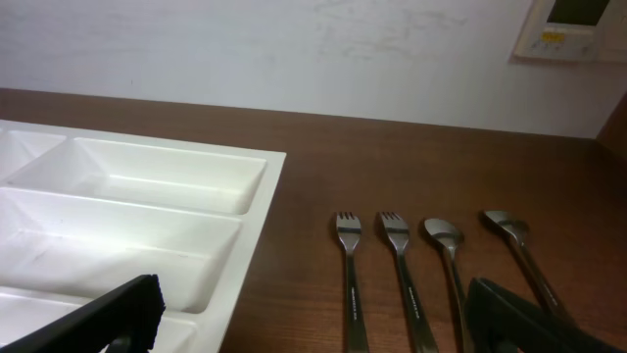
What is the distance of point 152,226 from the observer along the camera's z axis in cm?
30.1

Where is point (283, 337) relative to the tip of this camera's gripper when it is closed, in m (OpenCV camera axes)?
(-0.021, 0.094, 0.156)

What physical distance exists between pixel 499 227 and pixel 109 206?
418 mm

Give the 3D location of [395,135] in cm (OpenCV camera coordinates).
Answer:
(15.0, -7.0, 56.2)

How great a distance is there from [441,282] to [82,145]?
0.437 meters

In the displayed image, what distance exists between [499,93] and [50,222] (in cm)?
68.7

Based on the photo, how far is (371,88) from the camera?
58.5cm

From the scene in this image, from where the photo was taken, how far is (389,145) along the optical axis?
1.747ft

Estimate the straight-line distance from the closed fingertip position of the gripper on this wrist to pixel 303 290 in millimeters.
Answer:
206

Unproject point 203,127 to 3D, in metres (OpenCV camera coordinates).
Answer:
(-0.180, -0.079, 0.533)

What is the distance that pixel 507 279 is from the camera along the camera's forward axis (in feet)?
1.034

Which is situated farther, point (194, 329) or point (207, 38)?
point (207, 38)

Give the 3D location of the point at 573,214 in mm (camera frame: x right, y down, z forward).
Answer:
(345, 51, 412)

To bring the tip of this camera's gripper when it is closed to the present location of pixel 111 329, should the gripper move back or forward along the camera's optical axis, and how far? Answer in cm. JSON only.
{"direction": "back", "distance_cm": 2.2}

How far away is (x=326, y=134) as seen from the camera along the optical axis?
1.793ft

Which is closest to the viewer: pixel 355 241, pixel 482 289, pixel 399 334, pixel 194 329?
pixel 482 289

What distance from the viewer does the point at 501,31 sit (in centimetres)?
52.2

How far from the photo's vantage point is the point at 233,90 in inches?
23.52

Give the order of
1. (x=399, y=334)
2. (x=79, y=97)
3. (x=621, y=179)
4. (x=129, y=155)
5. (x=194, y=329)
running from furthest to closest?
(x=79, y=97) → (x=621, y=179) → (x=129, y=155) → (x=399, y=334) → (x=194, y=329)

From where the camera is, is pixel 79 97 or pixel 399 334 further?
pixel 79 97

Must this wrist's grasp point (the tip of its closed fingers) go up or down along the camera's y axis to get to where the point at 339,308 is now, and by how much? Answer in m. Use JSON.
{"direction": "down", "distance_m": 0.081}

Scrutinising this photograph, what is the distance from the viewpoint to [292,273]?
0.304 m

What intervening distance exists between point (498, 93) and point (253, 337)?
1.901 ft

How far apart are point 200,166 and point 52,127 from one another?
20.1 centimetres

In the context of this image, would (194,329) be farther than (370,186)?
No

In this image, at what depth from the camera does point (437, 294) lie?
0.295m

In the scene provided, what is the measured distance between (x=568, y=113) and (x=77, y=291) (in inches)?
30.85
